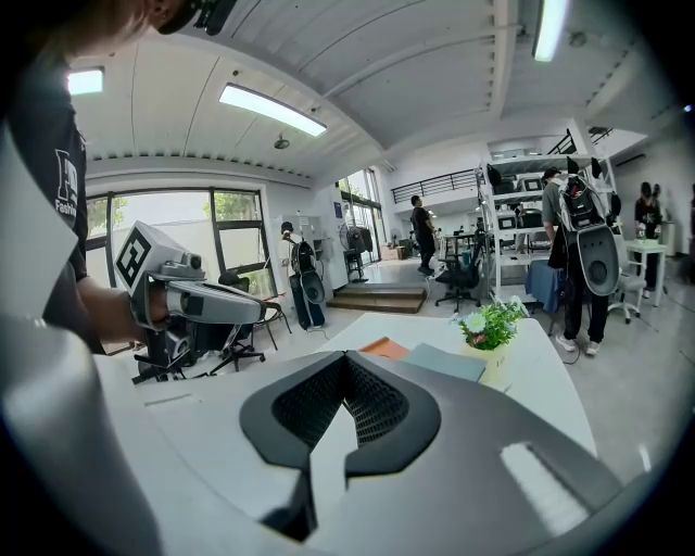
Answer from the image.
Prompt: Where in the image can you see a grey cover?
Response: x=445, y=361

